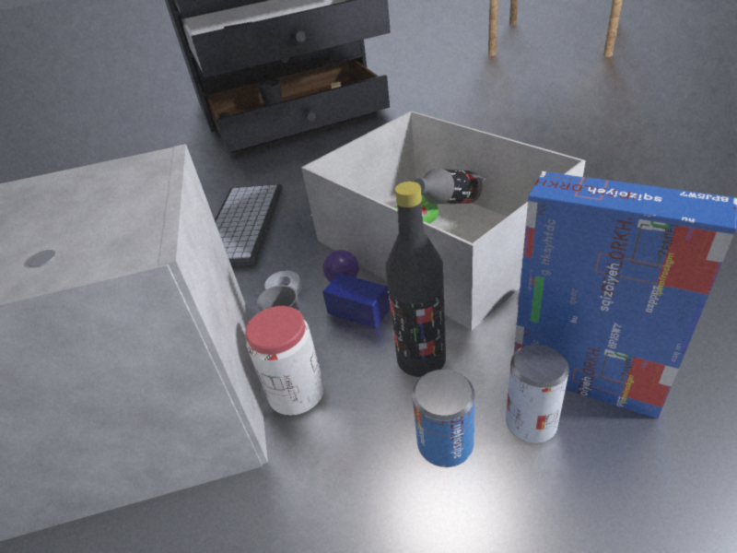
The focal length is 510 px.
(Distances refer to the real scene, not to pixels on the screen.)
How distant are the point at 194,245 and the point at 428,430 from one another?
343mm

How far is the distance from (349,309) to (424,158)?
45.7 cm

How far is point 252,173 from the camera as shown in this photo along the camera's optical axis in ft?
4.390

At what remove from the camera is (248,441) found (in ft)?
2.112

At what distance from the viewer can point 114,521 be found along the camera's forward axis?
64.9 cm

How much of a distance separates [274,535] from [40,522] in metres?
0.300

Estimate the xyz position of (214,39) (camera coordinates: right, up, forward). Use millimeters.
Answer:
(-363, 558, 1207)

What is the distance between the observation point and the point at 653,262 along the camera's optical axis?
53.6cm

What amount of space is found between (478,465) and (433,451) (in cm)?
6.7

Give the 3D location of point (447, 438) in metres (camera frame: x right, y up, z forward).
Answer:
(0.093, -0.191, 0.605)

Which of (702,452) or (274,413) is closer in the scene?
(702,452)

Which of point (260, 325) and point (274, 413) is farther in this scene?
point (274, 413)

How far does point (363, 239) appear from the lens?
930 millimetres

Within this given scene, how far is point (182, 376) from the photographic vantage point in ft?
1.807

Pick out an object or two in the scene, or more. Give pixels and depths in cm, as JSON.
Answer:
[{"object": "jar", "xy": [285, 359], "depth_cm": 66.1}, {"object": "bottle", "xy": [450, 186], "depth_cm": 96.2}, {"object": "block", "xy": [356, 300], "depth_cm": 83.4}, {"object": "keyboard", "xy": [246, 221], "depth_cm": 112.8}]

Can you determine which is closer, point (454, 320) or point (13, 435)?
point (13, 435)

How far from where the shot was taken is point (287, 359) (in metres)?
0.663

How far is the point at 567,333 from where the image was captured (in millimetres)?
653
